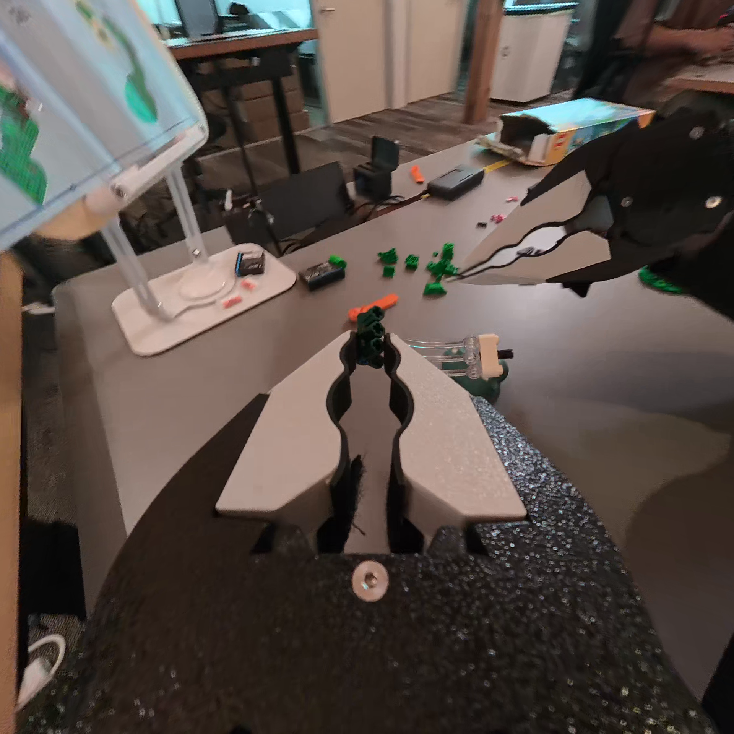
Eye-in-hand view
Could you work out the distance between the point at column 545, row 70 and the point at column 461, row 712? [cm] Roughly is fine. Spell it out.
five hundred thirty-five centimetres
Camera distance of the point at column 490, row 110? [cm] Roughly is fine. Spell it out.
three hundred sixty-four centimetres
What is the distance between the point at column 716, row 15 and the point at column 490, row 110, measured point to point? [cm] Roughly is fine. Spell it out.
two hundred seventy-six centimetres
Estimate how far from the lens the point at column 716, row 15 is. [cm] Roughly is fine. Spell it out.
one hundred thirty-two centimetres
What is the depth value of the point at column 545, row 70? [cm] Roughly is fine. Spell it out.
three hundred fifty-six centimetres
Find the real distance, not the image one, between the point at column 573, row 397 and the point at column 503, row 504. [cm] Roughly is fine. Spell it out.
twenty-eight centimetres
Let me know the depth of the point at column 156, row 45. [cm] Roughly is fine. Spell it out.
thirty-six centimetres
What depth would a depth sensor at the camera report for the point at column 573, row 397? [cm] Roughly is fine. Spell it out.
twenty-nine centimetres
